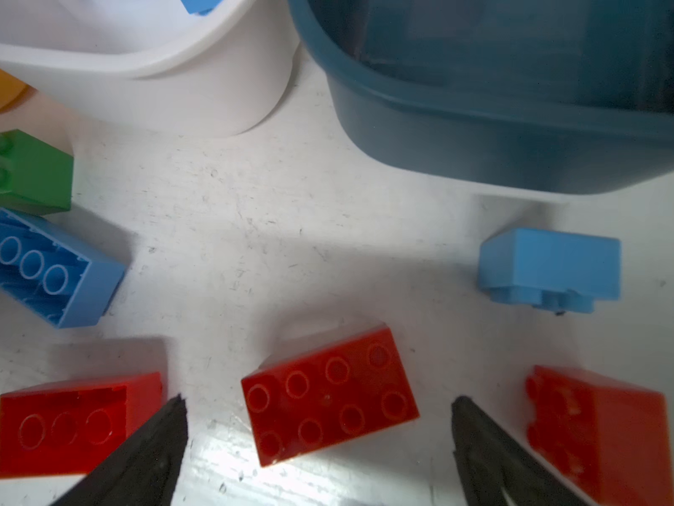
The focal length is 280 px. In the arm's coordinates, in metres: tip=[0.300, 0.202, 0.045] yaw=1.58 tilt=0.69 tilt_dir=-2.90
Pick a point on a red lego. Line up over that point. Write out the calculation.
Red lego: at (597, 431)
Where the gripper would land: (324, 398)
Error right in the picture: about 0.086 m
Error up in the picture: about -0.004 m
Picture right, in the arm's axes = (cos(yaw), sin(yaw)) = (cos(1.58), sin(1.58)) = (-0.009, 1.000)
Picture up, in the arm's axes = (-sin(yaw), cos(yaw)) = (-1.000, -0.009)
Move = error right * picture right + error up * picture up = 0.086 * (-0.009, 1.000) + (-0.004) * (-1.000, -0.009) = (0.003, 0.086) m
New position = tip + move = (0.300, 0.202) + (0.003, 0.086) = (0.303, 0.288) m
Distance to move = sqrt(0.003^2 + 0.086^2) = 0.086 m
Lined up already (within 0.02 m)? 0.086 >= 0.02, so no
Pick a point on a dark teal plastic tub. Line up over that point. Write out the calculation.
Dark teal plastic tub: at (575, 130)
Where the gripper would land: (324, 398)
Error right in the picture: about 0.070 m
Error up in the picture: about 0.069 m
Picture right, in the arm's axes = (cos(yaw), sin(yaw)) = (cos(1.58), sin(1.58)) = (-0.009, 1.000)
Picture up, in the arm's axes = (-sin(yaw), cos(yaw)) = (-1.000, -0.009)
Move = error right * picture right + error up * picture up = 0.070 * (-0.009, 1.000) + 0.069 * (-1.000, -0.009) = (-0.070, 0.069) m
New position = tip + move = (0.300, 0.202) + (-0.070, 0.069) = (0.230, 0.271) m
Distance to move = sqrt((-0.070)^2 + 0.069^2) = 0.098 m
Lined up already (within 0.02 m)? 0.098 >= 0.02, so no
